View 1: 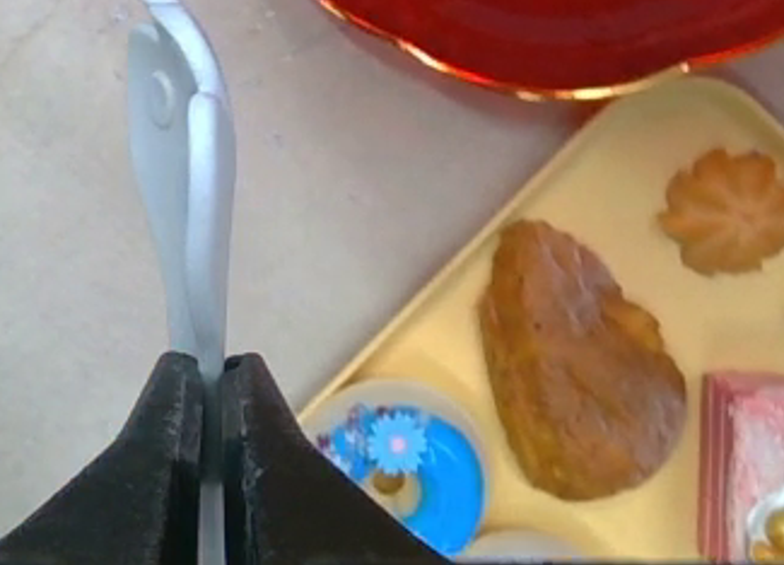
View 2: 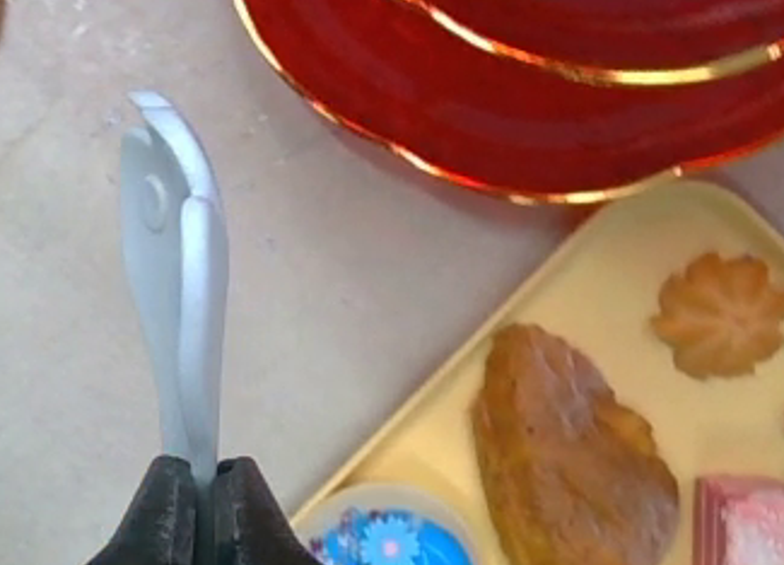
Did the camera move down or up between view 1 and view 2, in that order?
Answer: Up
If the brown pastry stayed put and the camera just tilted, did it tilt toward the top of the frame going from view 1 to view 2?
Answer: Yes
